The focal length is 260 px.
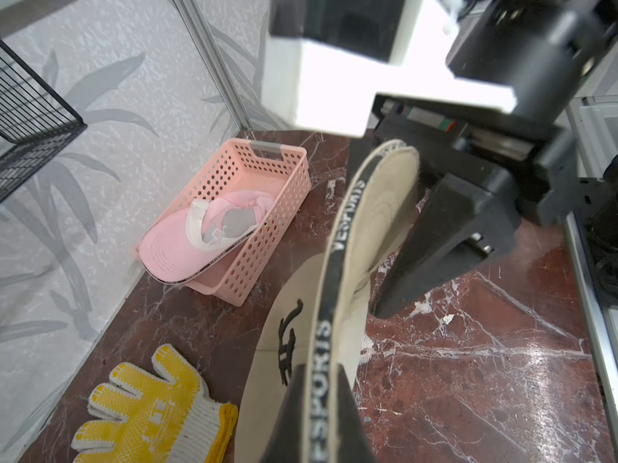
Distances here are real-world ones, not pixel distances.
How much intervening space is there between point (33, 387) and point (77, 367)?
54 mm

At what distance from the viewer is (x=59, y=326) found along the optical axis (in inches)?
17.82

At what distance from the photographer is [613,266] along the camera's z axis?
31.3 cm

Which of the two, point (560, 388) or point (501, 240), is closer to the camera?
point (501, 240)

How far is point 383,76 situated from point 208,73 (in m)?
0.758

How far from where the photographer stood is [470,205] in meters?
0.097

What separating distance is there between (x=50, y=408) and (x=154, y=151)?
45.7 centimetres

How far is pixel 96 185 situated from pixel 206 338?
33.1 cm

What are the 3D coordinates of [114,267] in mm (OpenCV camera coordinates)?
(-377, 65, 521)

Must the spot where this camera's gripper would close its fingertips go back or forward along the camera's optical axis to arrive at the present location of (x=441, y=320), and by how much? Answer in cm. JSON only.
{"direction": "forward", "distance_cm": 24.9}

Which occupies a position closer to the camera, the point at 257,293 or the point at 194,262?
the point at 194,262

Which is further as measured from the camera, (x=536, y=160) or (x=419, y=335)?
(x=419, y=335)

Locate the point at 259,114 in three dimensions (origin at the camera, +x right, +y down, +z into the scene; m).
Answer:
(-0.145, -0.323, 0.773)

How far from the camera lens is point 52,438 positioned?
398 millimetres

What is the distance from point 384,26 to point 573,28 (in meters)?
0.094

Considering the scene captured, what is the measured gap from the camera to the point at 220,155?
1.880 feet

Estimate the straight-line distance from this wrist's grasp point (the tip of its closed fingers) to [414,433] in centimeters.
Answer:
27.8

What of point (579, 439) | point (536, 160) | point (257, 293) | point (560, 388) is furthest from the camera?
point (257, 293)

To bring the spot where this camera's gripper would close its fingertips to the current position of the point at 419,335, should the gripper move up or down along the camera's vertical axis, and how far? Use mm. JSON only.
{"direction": "down", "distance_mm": 80}

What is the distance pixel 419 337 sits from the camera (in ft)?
1.119

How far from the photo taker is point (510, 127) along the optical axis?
0.095 m

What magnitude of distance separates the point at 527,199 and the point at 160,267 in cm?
43.3

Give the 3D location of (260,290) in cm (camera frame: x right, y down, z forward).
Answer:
(-8.0, 9.4, 44.3)

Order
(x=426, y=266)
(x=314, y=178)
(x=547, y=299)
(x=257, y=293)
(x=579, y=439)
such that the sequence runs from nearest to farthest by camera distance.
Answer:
1. (x=426, y=266)
2. (x=579, y=439)
3. (x=547, y=299)
4. (x=257, y=293)
5. (x=314, y=178)

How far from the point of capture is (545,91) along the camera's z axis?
0.344ft

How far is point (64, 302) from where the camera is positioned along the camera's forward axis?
17.94 inches

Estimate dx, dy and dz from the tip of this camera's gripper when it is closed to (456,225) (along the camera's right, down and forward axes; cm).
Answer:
(5.6, -5.2, 0.7)
